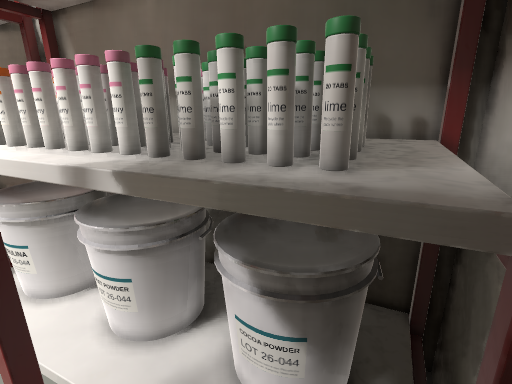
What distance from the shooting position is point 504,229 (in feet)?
0.555

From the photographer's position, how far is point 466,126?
52.5 cm

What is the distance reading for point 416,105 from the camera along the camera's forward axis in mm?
550

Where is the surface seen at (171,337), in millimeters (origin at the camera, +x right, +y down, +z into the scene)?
(-179, 309, 596)

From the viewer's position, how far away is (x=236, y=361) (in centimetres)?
49.0

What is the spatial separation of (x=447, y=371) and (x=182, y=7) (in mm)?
999

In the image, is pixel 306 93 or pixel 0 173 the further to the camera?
pixel 0 173

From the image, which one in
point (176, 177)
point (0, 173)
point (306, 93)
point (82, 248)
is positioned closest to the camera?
point (176, 177)

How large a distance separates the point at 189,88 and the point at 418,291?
0.610 meters

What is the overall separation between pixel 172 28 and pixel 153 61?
0.476 meters

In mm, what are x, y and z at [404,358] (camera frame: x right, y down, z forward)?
(285, 319, 539)

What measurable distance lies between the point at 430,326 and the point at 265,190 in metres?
0.653

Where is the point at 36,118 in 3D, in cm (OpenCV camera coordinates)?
(-39.2, -13.1, 50.3)

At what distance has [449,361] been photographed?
54.1cm

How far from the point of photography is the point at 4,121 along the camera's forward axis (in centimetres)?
51.8

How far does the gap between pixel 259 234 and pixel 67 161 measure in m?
0.289

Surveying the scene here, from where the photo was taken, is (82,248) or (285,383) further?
(82,248)

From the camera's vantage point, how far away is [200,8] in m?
0.689

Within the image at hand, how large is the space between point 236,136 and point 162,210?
0.323m

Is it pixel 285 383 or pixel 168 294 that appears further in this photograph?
pixel 168 294

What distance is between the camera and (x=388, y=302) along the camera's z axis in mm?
677

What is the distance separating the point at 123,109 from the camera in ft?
1.281

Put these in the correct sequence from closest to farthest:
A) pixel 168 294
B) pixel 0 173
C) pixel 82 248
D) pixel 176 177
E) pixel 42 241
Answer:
pixel 176 177 → pixel 0 173 → pixel 168 294 → pixel 42 241 → pixel 82 248
